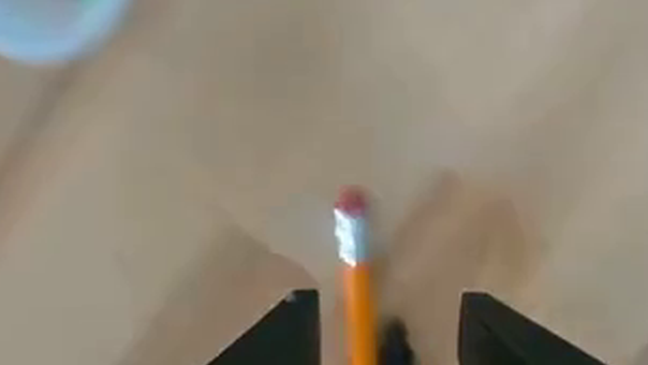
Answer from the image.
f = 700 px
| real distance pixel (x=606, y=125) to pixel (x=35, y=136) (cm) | 18 |
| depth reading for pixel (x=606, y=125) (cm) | 22 |
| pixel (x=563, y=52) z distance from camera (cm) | 22 |
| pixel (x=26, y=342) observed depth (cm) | 21 |
